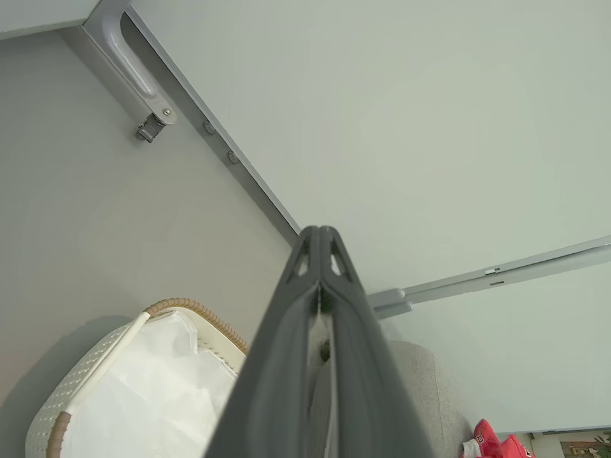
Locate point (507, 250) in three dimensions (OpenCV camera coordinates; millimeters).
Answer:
(501, 53, 755)

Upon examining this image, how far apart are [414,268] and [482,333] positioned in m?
0.35

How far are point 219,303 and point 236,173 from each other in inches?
13.59

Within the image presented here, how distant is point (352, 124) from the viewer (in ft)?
2.09

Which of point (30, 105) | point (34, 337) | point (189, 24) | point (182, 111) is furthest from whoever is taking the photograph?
point (182, 111)

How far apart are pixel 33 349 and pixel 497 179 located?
0.84m

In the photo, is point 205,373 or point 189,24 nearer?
point 205,373

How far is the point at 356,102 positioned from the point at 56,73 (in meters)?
0.53

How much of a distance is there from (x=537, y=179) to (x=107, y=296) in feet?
2.72

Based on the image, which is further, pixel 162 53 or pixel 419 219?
pixel 419 219

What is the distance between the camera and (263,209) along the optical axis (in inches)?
34.23

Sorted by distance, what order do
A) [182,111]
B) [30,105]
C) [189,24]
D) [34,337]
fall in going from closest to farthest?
[34,337]
[30,105]
[189,24]
[182,111]

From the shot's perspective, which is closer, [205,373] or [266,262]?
[205,373]

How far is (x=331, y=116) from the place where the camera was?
0.64 metres

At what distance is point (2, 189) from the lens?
39.7 centimetres

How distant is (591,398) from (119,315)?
1.52m

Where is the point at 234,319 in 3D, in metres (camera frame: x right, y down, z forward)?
(-0.149, 0.190, 0.661)

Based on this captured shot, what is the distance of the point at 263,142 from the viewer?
27.61 inches

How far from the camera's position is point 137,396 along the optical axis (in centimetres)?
41.3

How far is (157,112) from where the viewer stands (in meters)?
0.57

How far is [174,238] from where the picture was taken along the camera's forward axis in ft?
1.97

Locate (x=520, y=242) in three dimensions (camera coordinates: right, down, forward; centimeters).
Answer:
(52.1, 3.3, 73.6)

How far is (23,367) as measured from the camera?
1.196 feet
